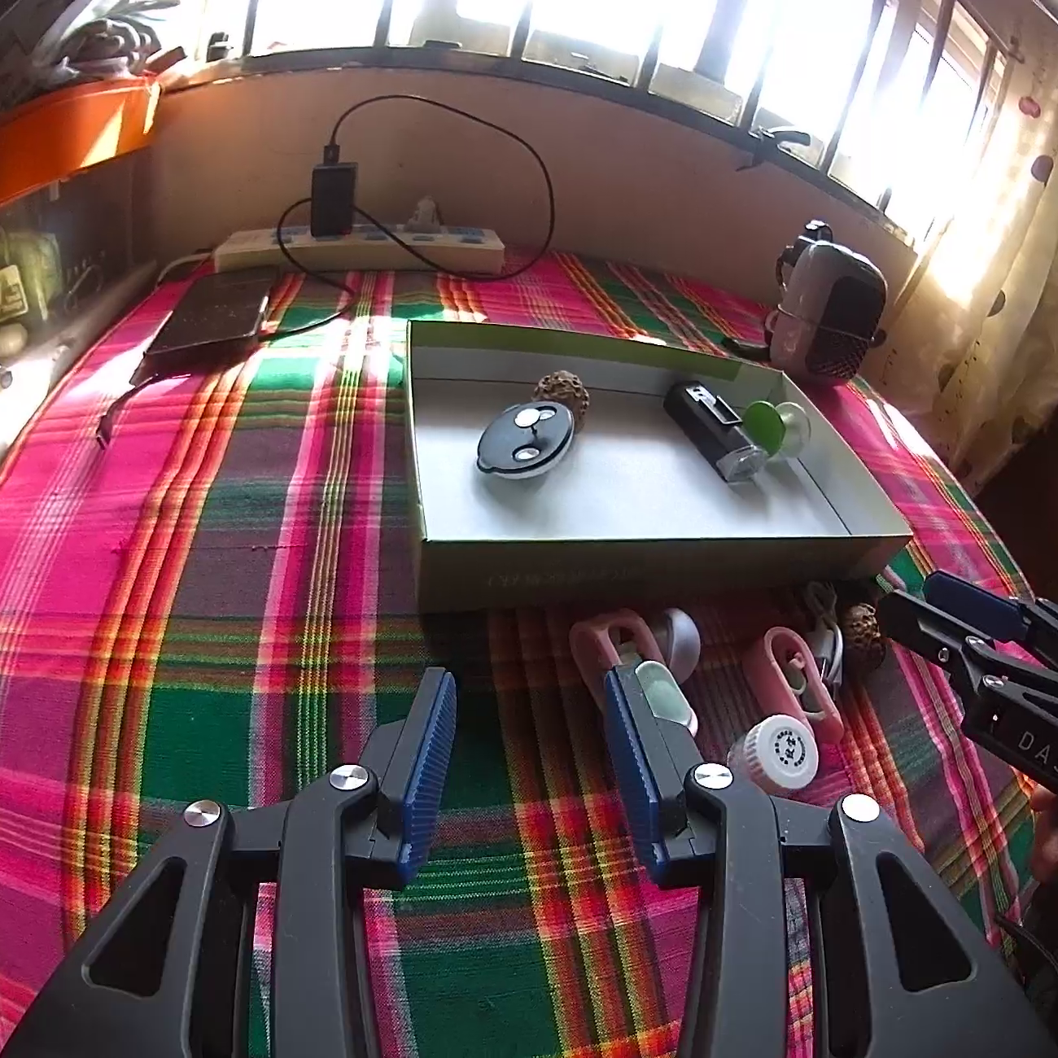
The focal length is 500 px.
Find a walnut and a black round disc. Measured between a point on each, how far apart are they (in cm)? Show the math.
Walnut: at (562, 386), depth ≈ 22.0 cm
Black round disc: at (525, 439), depth ≈ 20.4 cm
Offset across the image ≈ 3.4 cm
Depth offset = 22.0 - 20.4 = 1.6 cm
Straight-line distance = √(offset across the image² + depth offset²) = √(3.4² + 1.6²) = 3.8 cm
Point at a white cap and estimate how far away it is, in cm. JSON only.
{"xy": [776, 752], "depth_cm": 13.3}
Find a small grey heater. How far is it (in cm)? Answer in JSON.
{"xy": [828, 313], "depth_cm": 32.0}
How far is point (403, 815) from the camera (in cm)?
7.1
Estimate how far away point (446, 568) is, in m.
0.147
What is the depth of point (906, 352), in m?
0.605
